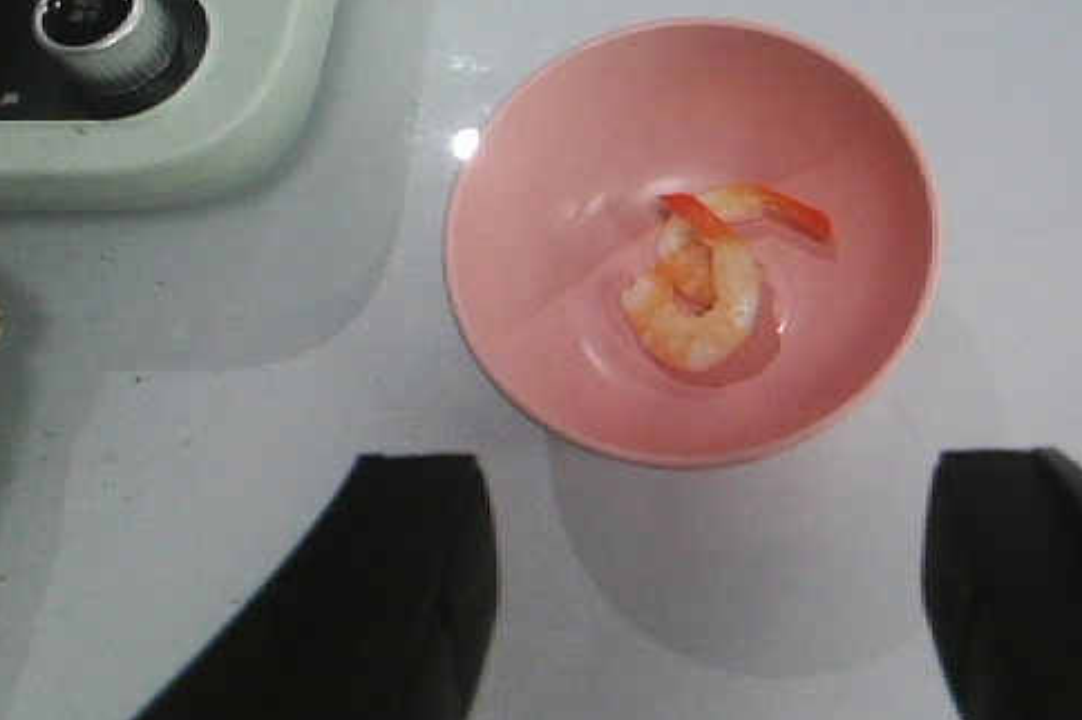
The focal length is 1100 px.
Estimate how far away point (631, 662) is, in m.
0.31
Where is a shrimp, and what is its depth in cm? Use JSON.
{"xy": [687, 340], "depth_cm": 33.0}
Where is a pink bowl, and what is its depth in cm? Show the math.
Pixel: (694, 106)
Edge pixels: (524, 409), (859, 74)
Apparent size = √((859 − 524)² + (409 − 74)²) = 474 px
Actual size ≈ 13.3 cm
Distance = focal length × actual size / apparent size = 1100 × 13.3 / 474 = 30.9 cm
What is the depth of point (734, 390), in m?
0.33
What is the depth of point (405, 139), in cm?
38.7
